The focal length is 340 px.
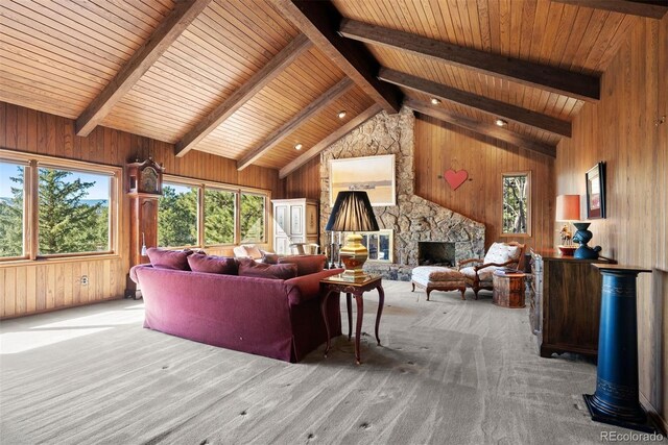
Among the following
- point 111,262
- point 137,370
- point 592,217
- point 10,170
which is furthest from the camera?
point 111,262

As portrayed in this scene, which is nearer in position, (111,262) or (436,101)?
(111,262)

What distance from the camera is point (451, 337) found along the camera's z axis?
3.72 m

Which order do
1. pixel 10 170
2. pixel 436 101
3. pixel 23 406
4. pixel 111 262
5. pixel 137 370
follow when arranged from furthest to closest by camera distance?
pixel 436 101, pixel 111 262, pixel 10 170, pixel 137 370, pixel 23 406

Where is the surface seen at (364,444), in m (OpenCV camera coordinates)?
(0.17, 1.23, 1.90)

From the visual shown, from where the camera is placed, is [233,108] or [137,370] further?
[233,108]

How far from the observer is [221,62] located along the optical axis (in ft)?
16.9

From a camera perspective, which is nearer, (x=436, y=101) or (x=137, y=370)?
(x=137, y=370)

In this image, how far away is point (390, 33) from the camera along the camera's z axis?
4258 millimetres

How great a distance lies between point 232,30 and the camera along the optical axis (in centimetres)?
467

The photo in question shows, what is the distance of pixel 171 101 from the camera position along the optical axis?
5520mm

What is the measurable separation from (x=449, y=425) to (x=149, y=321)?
3407 millimetres

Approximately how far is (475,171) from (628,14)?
17.5ft

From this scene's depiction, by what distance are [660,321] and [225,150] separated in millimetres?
7304

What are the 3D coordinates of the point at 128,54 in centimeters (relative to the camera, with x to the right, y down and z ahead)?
(-262, -214, 439)

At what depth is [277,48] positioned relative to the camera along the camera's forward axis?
17.4ft

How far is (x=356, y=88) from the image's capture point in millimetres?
7172

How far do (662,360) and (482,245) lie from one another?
522cm

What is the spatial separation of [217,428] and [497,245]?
17.7ft

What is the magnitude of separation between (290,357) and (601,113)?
3.79 meters

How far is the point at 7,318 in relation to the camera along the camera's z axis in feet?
14.4

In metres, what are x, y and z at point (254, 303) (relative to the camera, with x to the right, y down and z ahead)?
(-0.72, 0.73, 3.09)

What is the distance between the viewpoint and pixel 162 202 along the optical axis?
21.4 feet
